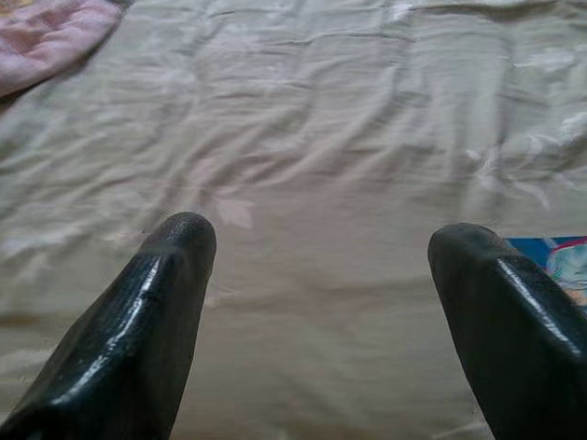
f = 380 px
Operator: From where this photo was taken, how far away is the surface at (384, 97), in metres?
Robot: 0.435 m.
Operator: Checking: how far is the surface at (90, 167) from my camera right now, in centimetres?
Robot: 37.2 cm.
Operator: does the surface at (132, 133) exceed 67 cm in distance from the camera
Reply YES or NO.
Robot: NO.
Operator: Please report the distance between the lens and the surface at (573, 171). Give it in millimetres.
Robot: 357 mm.
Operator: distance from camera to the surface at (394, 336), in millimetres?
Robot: 271 mm.
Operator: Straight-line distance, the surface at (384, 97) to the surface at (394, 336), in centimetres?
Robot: 28.2 cm.
